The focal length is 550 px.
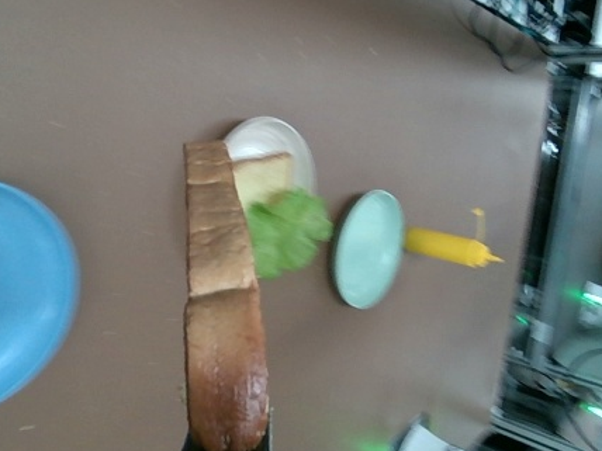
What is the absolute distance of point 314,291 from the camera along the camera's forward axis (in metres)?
0.85

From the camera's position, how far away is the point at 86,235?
51.4cm

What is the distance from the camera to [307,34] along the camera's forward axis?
0.72 metres

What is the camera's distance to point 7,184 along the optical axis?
17.54 inches

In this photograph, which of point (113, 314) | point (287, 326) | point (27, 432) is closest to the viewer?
point (27, 432)

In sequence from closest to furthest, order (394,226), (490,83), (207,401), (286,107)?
(207,401), (286,107), (394,226), (490,83)

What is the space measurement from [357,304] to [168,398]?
1.264 feet

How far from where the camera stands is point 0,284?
44.8 cm

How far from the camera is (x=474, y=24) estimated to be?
1148 millimetres

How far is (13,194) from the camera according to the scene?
0.43 m

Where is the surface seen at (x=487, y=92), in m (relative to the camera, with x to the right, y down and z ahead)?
(0.420, -0.303, 1.263)

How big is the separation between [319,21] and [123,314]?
461mm

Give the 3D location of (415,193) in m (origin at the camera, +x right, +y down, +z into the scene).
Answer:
(0.218, -0.062, 1.064)

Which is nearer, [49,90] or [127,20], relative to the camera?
[49,90]

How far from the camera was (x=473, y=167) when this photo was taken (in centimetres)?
127.6

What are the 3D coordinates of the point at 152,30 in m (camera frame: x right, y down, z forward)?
(-0.148, -0.195, 0.533)

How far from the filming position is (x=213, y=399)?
0.12 meters

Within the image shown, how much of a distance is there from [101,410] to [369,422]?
65.5 cm

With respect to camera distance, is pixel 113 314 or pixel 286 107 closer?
pixel 113 314

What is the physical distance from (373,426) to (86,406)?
2.295 ft

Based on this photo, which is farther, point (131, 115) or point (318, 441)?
point (318, 441)

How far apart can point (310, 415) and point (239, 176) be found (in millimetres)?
467

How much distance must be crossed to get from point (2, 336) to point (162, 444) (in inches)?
10.65
